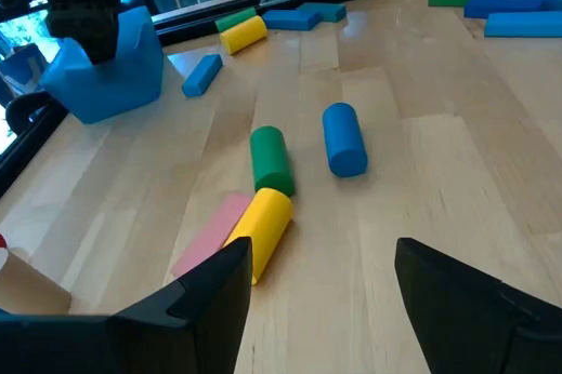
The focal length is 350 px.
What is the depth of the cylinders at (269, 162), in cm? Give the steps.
Physical size ~ 3.0 cm
Opposite edges: (251, 164), (289, 160)
Size in pixels = sqrt((289 - 251)**2 + (164 - 160)**2) = 38 px
Depth = focal length * physical size / size in pixels = 350 * 3.0 / 38 = 27.6 cm
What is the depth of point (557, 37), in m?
0.329
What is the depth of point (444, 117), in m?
0.295
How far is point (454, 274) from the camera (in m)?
0.077
